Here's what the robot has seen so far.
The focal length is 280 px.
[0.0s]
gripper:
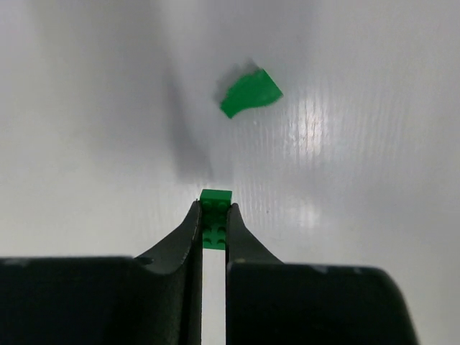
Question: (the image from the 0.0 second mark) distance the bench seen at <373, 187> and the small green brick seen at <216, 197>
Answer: 13.0 centimetres

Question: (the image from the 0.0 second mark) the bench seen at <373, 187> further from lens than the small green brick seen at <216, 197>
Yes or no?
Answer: yes

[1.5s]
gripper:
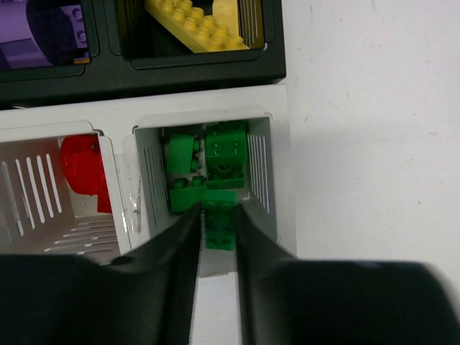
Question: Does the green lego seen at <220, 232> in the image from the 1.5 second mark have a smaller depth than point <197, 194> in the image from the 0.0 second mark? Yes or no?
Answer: yes

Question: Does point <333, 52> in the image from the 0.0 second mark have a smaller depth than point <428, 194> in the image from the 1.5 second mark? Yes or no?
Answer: yes

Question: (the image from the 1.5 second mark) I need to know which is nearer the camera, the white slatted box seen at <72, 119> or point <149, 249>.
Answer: point <149, 249>

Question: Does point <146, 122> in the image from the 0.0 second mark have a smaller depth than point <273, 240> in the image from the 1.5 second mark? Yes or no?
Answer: no

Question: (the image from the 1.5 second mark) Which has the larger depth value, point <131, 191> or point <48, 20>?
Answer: point <48, 20>

